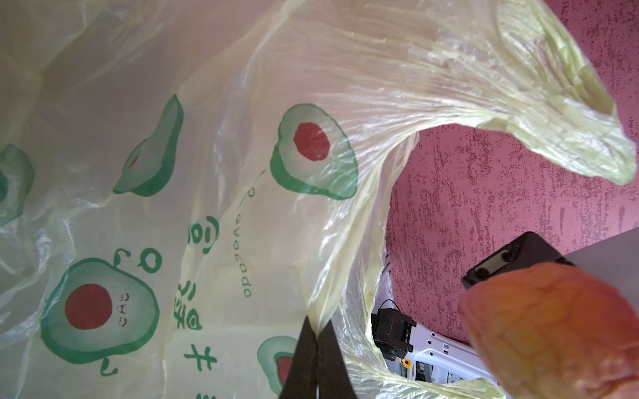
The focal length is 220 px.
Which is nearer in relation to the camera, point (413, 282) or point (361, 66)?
point (361, 66)

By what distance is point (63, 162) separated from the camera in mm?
119

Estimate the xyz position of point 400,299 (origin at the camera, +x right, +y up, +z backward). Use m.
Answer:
(0.307, -0.350, -0.828)

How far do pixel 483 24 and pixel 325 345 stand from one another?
0.446 ft

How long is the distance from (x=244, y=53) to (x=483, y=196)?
70.9 cm

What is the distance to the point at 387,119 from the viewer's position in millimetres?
93

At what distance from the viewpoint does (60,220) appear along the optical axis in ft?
0.39

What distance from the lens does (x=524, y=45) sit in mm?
102

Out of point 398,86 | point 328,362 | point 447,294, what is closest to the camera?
point 328,362

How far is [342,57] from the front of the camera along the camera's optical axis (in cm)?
9.7

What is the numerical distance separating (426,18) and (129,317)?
0.20 m

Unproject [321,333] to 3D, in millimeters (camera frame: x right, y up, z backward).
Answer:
(2, -46, -80)

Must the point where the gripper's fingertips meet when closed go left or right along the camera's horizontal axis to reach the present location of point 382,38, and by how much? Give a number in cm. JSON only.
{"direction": "right", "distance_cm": 2.8}

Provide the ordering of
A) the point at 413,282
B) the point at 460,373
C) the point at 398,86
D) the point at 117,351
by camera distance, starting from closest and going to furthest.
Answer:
the point at 398,86, the point at 117,351, the point at 460,373, the point at 413,282

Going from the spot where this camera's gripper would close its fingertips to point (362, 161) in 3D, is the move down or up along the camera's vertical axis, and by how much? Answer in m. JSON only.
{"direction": "up", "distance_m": 0.064}

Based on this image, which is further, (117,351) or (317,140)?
(117,351)

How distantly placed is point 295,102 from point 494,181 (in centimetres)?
69.1

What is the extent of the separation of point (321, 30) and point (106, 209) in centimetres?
13.9

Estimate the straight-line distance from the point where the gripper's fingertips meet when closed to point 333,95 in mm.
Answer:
91

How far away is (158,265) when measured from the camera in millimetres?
120

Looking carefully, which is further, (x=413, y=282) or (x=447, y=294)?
(x=413, y=282)

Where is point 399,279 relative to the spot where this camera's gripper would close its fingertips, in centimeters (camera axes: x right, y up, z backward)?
(29.9, -22.7, -71.6)

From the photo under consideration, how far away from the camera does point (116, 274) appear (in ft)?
0.39

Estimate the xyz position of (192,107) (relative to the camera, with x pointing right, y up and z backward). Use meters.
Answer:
(-0.063, 0.043, -0.113)

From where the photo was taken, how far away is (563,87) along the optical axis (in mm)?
102

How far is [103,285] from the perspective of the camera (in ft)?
0.39
